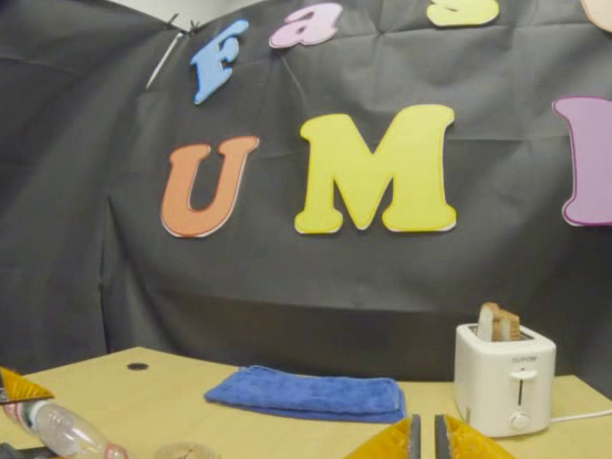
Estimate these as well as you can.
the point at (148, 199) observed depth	100.0 centimetres
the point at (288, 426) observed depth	48.2 centimetres
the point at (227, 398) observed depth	58.2 centimetres
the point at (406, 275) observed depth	64.2 centimetres
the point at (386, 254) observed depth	66.8 centimetres
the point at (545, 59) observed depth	55.7 centimetres
